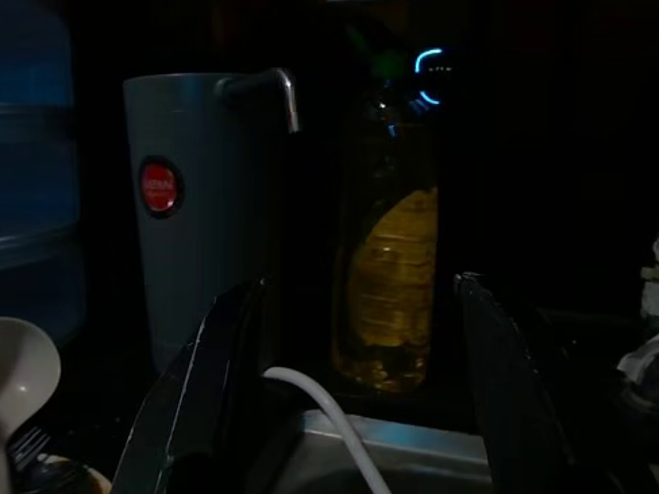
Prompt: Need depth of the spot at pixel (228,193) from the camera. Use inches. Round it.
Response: 15 inches

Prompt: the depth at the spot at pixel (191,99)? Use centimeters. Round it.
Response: 37 centimeters

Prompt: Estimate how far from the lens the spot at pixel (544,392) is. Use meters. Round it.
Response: 0.08 meters

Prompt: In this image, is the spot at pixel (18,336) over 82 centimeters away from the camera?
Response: No

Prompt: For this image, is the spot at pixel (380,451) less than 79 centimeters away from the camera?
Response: Yes

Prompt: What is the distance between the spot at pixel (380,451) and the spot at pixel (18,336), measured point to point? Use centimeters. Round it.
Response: 27 centimeters

